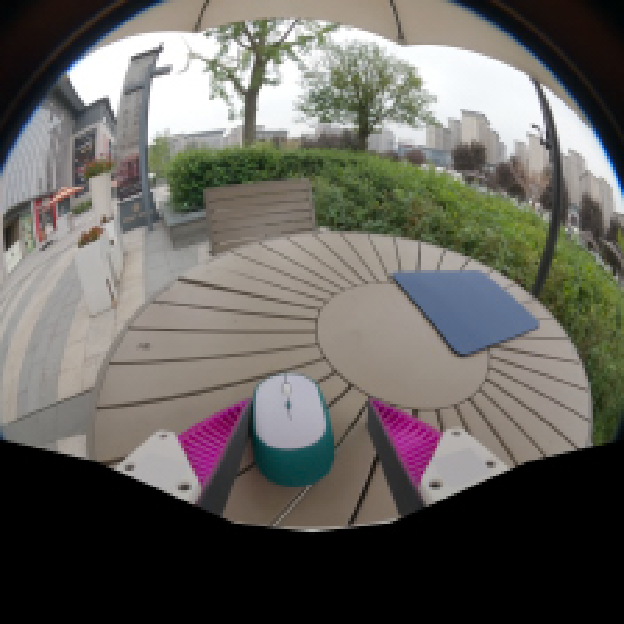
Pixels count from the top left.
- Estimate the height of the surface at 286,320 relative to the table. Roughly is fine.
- Roughly 0 inches.
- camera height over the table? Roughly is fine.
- Roughly 7 inches.
